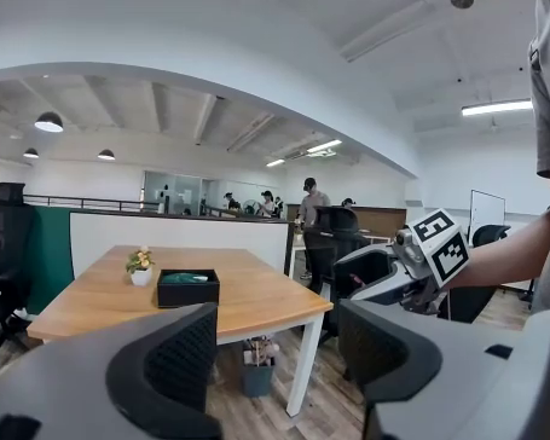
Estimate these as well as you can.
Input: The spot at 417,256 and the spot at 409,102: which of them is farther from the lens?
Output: The farther one is the spot at 409,102.
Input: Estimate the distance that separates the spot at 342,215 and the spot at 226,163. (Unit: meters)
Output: Roughly 5.50 meters.
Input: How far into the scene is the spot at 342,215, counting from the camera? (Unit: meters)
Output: It's 1.09 meters away.
